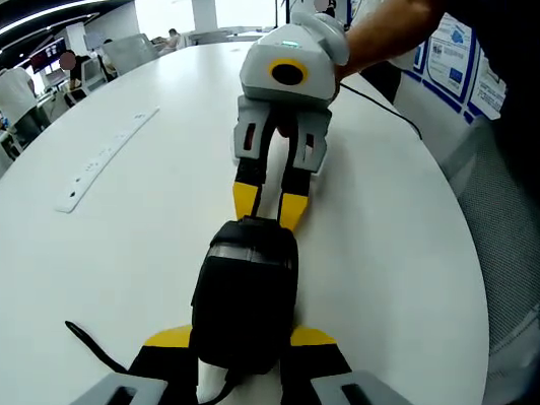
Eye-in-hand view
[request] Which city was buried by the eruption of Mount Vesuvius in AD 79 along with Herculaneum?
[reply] The city of Pompeii was buried by that eruption.
[request] How far into the scene is the power strip at pixel (104, 157), counting from the camera? Report lengths in metres. Return JSON.
[reply] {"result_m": 0.272}
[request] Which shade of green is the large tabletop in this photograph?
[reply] White
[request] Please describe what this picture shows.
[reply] A person holds a grey gripper with yellow-tipped jaws near a black object on a white table in an office, while another pair of yellow-tipped jaws is visible at the bottom edge.
[request] How much is the distance from the tape measure at pixel (243, 292) to the power strip at pixel (104, 157)? Report lengths in metres. Return JSON.
[reply] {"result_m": 0.345}
[request] Camera-to-tape measure at pixel (243, 292) range? Report lengths in metres. Return JSON.
[reply] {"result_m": 0.075}
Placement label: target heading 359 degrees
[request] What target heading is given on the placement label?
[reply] 359 degrees
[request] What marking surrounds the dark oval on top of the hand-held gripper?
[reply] A yellow ring
